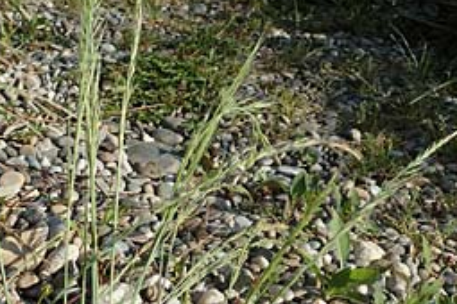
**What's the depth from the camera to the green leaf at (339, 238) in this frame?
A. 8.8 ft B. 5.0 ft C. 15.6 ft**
B. 5.0 ft

